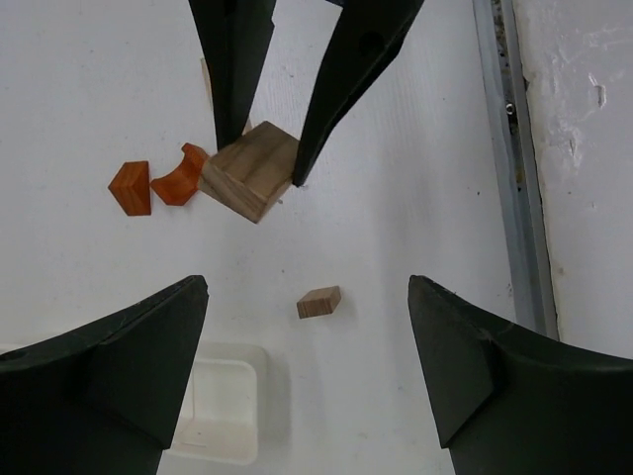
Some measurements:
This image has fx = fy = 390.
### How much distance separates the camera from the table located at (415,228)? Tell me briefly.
0.370 m, roughly.

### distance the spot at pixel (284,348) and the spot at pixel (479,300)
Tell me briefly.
0.198 m or so.

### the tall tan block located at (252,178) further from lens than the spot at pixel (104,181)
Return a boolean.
false

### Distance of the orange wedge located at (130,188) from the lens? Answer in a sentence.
I'd say 0.392 m.

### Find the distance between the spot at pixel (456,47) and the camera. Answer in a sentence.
The depth is 0.353 m.

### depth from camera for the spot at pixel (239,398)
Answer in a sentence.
It's roughly 0.411 m from the lens.

